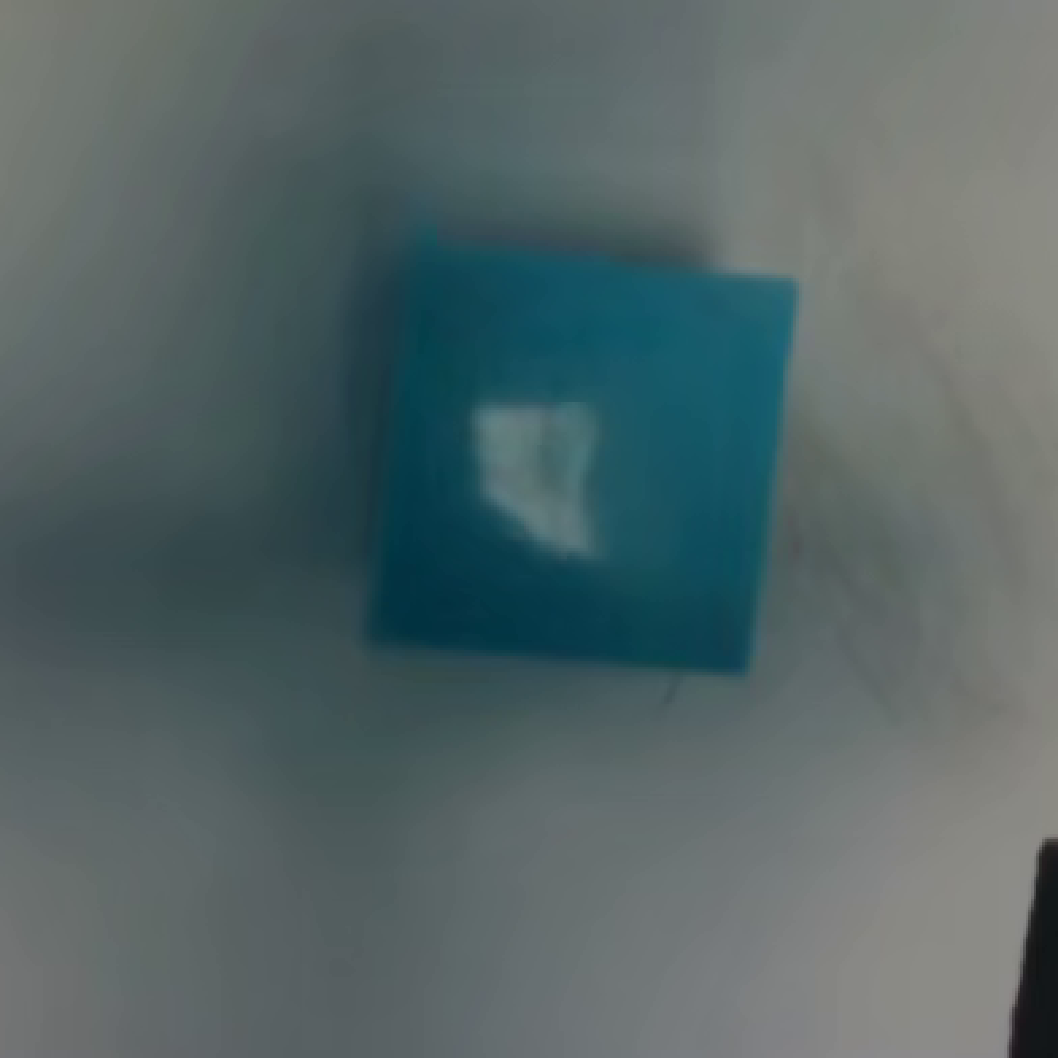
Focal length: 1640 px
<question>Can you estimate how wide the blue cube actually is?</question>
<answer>4.3 cm</answer>
